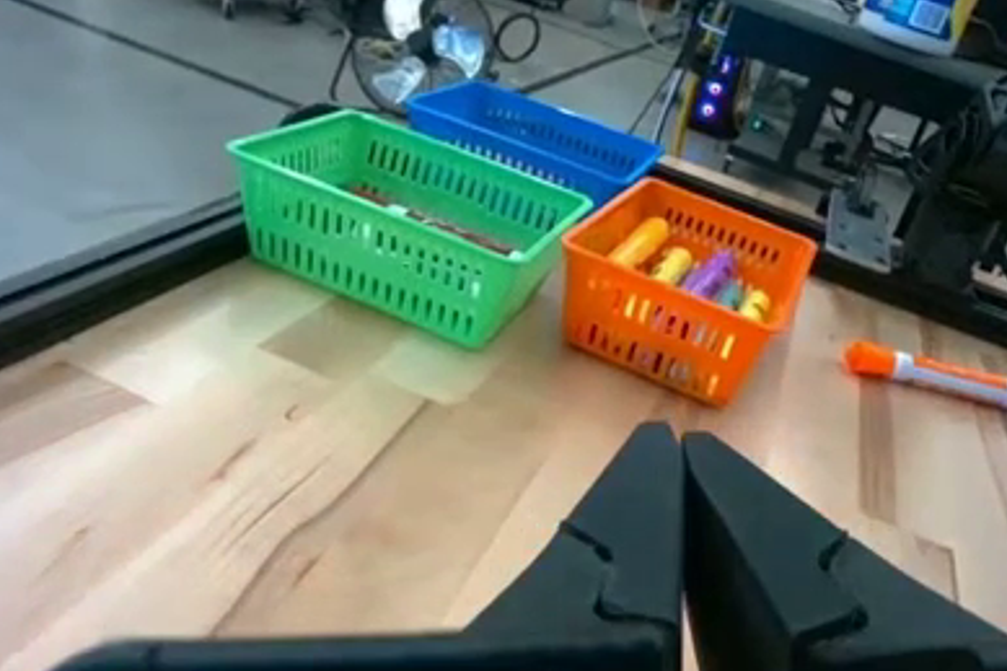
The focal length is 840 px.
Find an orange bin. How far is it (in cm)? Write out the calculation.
Location: (669, 335)
Endpoints: (565, 244), (779, 329)
Span in the image = sqrt((779 - 565)^2 + (329 - 244)^2) = 230 px
Real span: about 10.5 cm
Depth = focal length * real span / span in the image = 840 * 10.5 / 230 = 38.3 cm
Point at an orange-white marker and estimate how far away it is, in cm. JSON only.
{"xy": [871, 361], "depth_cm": 48.9}
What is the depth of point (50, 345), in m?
0.313
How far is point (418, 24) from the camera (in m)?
3.067
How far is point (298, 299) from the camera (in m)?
0.391
